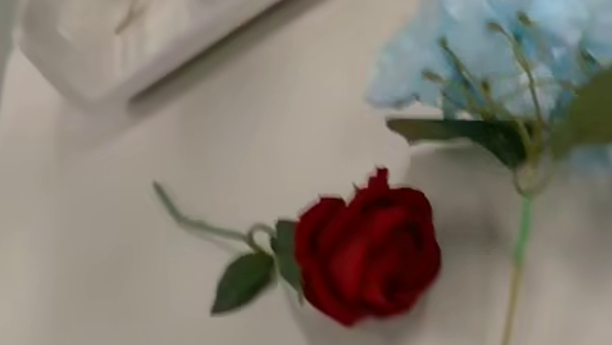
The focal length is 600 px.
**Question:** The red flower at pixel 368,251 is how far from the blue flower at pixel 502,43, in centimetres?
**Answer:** Best guess: 12.5 centimetres.

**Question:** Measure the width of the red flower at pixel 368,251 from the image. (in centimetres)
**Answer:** Something like 7.7 centimetres.

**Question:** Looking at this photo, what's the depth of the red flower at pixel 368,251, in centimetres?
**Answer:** 31.2 centimetres or so.

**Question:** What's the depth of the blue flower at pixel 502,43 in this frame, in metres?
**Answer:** It's about 0.301 metres away.

